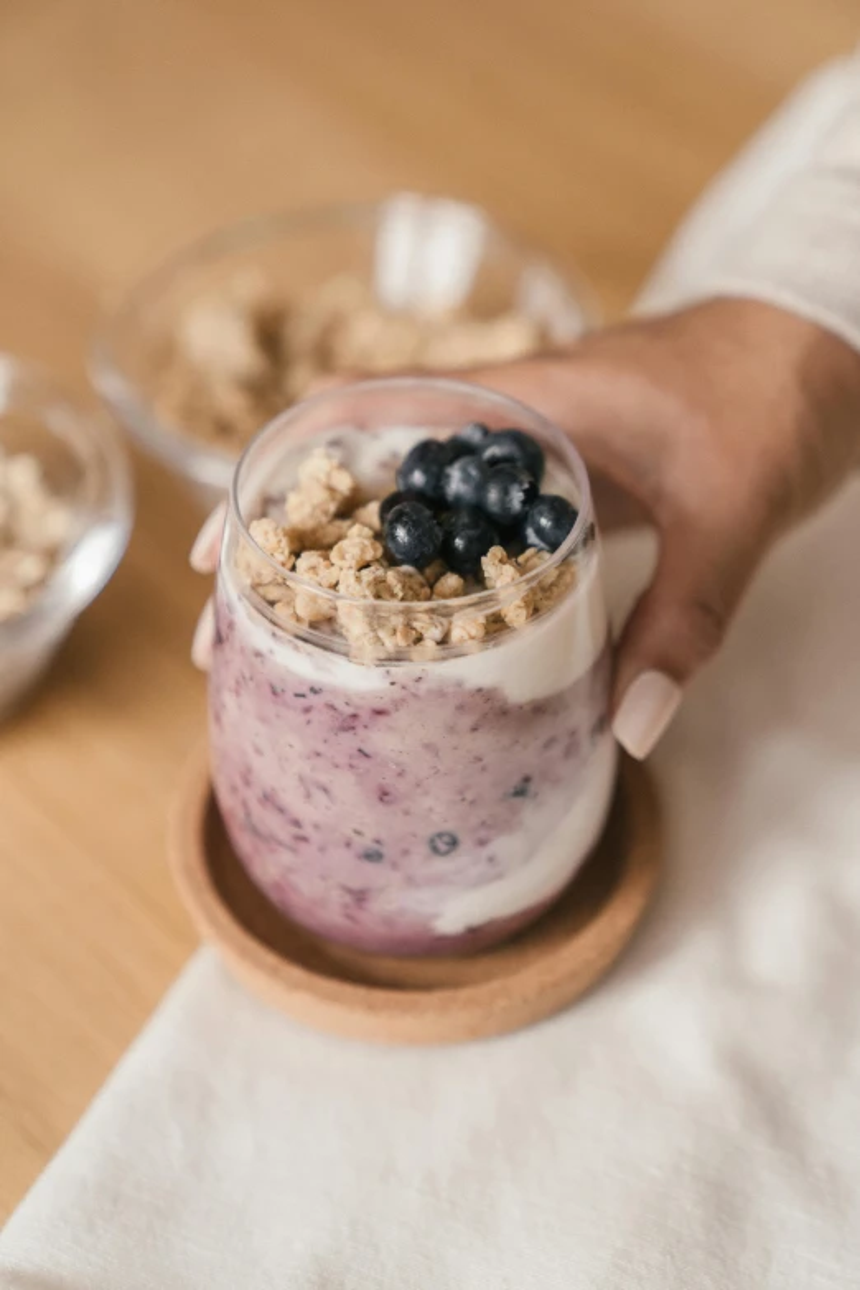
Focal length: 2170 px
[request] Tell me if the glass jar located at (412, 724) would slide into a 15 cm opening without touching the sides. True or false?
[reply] True
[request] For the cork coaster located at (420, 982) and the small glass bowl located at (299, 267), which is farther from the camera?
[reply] The small glass bowl
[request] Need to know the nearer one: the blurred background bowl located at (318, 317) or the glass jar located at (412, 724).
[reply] The glass jar
